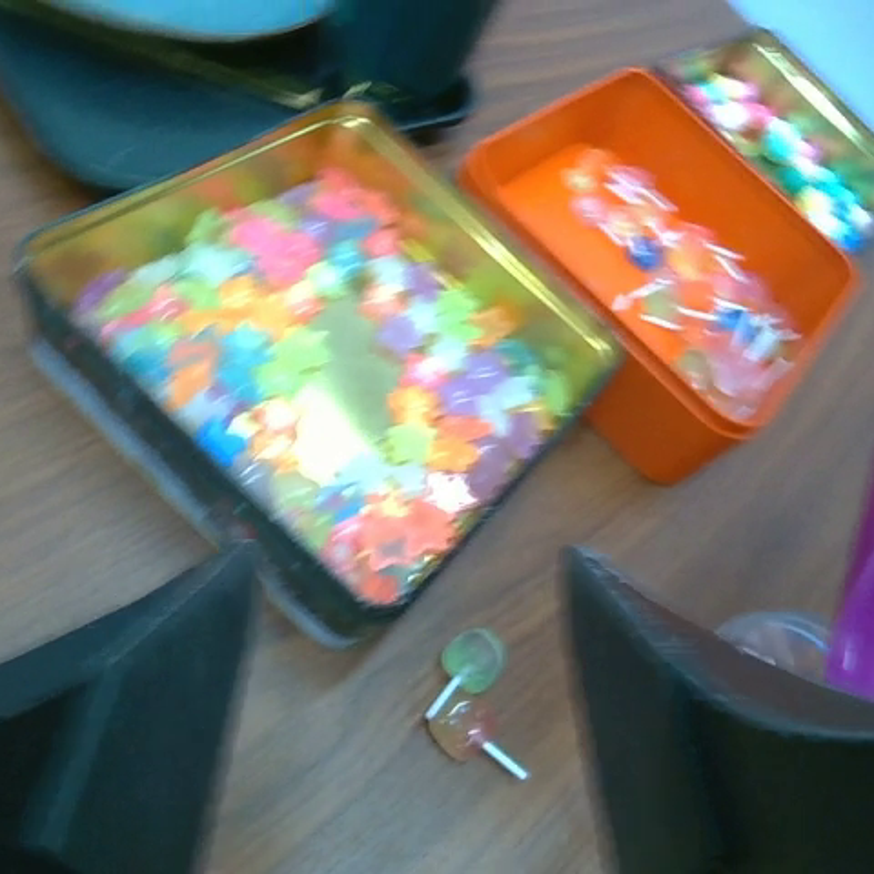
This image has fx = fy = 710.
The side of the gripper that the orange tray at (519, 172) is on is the right.
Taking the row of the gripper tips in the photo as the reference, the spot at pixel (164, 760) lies below it.
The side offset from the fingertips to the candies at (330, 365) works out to 4.0 cm to the left.
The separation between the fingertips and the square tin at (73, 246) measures 18.0 cm.
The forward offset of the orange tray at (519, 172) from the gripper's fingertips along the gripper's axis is 31.2 cm.
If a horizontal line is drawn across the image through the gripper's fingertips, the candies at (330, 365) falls above it.
